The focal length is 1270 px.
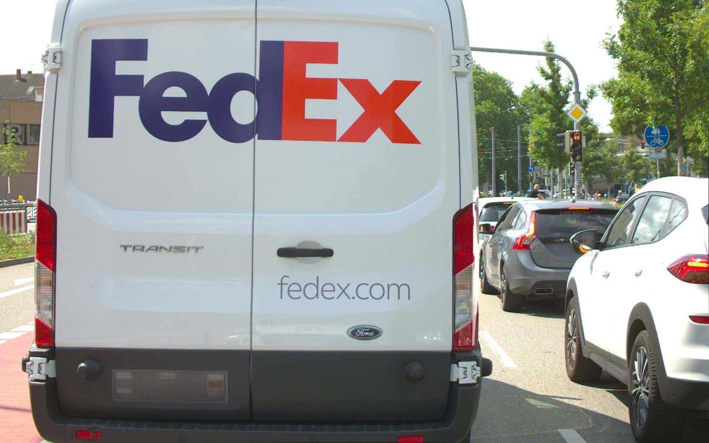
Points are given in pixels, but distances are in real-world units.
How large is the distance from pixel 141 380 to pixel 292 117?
1274mm

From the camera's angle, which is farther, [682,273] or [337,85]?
[682,273]

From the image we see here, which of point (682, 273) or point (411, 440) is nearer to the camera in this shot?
point (411, 440)

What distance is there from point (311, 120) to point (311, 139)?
81 mm

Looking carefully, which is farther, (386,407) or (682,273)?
(682,273)

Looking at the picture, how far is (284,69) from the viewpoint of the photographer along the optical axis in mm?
5356

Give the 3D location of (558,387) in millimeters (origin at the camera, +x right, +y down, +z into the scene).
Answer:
(1654, 1357, 10123)

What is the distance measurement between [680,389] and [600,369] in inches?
119

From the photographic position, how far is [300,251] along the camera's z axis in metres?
5.29

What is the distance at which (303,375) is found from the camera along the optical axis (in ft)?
17.1

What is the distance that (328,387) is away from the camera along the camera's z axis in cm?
529

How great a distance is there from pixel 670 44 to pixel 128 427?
17.2m

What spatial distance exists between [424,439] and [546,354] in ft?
23.4

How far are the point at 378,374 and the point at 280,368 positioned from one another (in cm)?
41

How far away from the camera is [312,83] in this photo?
5346mm

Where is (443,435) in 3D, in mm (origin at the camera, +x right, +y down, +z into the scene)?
(383, 910, 5309)

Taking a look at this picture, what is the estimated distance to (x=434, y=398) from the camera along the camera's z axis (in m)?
5.24

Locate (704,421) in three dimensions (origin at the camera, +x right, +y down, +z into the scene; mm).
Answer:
(2084, 1203, 7477)

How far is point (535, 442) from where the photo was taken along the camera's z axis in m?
7.87

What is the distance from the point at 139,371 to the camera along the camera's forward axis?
5308 mm

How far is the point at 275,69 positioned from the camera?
17.6 ft
